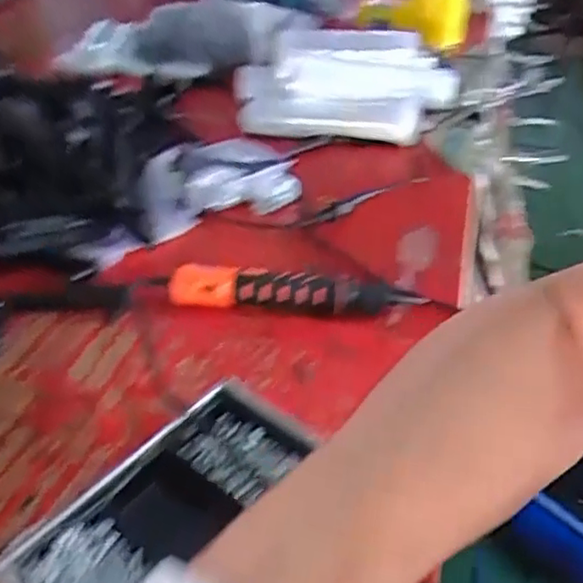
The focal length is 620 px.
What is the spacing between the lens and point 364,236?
909 millimetres

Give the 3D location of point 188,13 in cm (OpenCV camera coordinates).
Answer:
(-18.1, -48.8, 109.2)

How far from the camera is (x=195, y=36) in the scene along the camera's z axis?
1142 millimetres

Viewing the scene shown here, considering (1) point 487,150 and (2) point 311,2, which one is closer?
(1) point 487,150

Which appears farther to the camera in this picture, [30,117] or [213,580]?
[30,117]

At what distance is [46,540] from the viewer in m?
0.421

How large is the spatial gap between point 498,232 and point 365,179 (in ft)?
0.779

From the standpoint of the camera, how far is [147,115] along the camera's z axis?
990mm

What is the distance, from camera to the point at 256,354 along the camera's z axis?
0.603m

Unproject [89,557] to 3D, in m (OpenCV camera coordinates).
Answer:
(-0.138, 0.181, 0.423)

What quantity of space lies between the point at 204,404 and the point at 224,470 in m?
0.055

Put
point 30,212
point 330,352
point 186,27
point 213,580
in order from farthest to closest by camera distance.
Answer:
1. point 186,27
2. point 30,212
3. point 330,352
4. point 213,580

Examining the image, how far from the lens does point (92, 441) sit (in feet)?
1.784

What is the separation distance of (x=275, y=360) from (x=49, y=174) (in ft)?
1.270

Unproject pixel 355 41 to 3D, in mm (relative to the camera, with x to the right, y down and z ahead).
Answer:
(121, -473, 1179)

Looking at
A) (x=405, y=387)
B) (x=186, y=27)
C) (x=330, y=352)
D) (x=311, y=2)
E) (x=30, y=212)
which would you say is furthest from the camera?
(x=311, y=2)

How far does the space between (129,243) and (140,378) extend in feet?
0.645

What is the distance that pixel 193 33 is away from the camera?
1.133 meters

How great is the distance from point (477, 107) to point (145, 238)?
61.7 centimetres

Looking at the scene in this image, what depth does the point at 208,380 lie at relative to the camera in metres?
0.576

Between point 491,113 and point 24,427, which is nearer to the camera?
point 24,427

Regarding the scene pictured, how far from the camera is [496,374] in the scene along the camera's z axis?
296 mm

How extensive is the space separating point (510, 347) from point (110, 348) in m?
0.398
